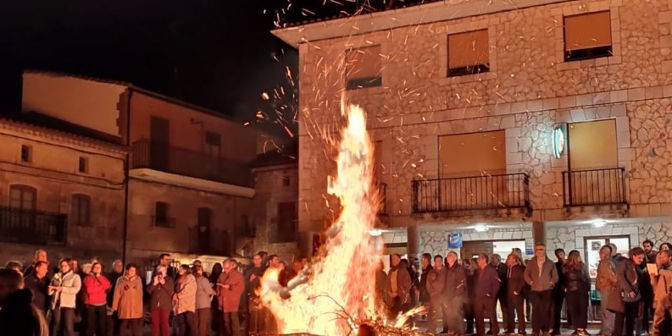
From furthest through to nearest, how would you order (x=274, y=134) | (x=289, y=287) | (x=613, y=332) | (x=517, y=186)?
(x=274, y=134), (x=517, y=186), (x=613, y=332), (x=289, y=287)

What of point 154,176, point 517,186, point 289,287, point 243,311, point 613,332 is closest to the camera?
point 289,287

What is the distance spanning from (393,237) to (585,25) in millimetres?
8284

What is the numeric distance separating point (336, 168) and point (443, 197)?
3.43m

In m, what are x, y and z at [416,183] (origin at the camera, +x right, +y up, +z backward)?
(2.32, -0.44, -21.67)

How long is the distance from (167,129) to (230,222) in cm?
549

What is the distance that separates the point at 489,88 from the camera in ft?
68.7

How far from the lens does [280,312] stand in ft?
35.1

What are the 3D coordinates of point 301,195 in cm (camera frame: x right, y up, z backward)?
(-107, -87, -2320)

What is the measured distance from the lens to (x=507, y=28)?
20806mm

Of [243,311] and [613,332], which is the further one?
[243,311]

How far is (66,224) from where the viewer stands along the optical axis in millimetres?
27422

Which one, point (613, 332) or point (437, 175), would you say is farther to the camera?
point (437, 175)

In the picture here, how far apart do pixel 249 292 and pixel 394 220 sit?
631 centimetres

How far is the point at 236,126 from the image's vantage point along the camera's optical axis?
36152 mm

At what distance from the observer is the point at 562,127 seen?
20.0 m

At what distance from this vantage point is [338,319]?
993 centimetres

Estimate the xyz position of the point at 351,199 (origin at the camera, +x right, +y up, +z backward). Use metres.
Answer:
(0.25, -0.51, -12.05)

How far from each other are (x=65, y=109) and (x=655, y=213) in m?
22.6

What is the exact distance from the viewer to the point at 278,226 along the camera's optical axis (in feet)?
109

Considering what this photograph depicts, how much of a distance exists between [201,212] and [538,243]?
17.6 m

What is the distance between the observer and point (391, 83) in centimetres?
2214

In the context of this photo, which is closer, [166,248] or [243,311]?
[243,311]
